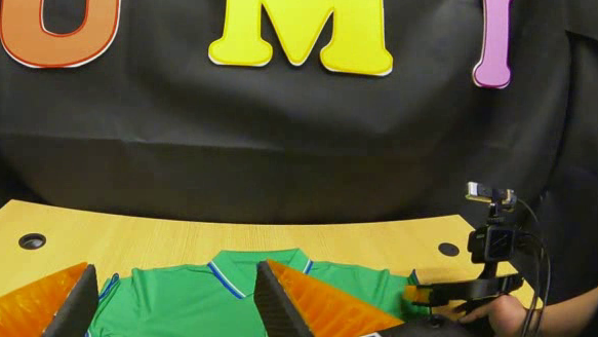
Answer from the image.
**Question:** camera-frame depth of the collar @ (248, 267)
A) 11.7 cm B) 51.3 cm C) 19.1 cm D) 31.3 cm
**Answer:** B)

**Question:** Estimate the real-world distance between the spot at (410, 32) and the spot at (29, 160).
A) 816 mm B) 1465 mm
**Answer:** A)

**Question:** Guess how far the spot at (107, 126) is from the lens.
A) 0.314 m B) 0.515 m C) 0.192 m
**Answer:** B)

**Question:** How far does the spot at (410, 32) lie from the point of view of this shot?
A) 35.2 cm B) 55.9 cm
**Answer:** B)

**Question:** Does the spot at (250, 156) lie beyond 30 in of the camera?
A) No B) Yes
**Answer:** A)

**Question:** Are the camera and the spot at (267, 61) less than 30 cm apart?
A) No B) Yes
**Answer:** A)

